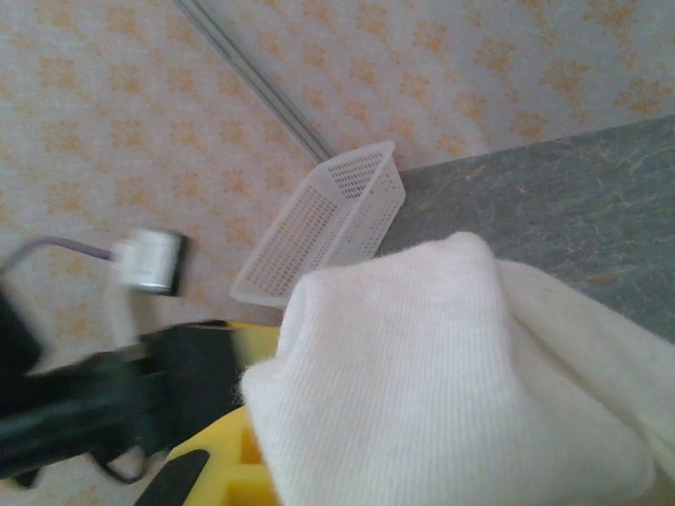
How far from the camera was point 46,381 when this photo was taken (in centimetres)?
24.1

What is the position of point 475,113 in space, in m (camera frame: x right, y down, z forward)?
(0.211, -0.216, 0.650)

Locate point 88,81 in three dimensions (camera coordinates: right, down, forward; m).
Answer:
(-0.397, -0.263, 0.640)

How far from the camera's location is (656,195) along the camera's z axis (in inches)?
17.71

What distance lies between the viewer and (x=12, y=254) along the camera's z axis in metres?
0.58

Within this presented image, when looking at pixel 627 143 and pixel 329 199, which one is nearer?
pixel 627 143

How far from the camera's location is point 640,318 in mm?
381

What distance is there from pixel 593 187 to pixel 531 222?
0.276 ft

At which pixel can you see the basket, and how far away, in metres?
(332, 216), 0.904 metres

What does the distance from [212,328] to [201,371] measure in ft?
0.07

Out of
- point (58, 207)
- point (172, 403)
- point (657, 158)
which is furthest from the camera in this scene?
point (58, 207)

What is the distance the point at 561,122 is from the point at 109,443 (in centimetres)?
64.5

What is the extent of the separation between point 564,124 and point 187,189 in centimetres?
62.1

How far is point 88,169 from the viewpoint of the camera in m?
0.64

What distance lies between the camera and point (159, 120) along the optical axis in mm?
709

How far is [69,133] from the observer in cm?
62.3

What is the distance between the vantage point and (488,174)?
0.66 meters

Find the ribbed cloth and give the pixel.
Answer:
(422,358)

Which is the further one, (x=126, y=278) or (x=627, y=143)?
(x=627, y=143)
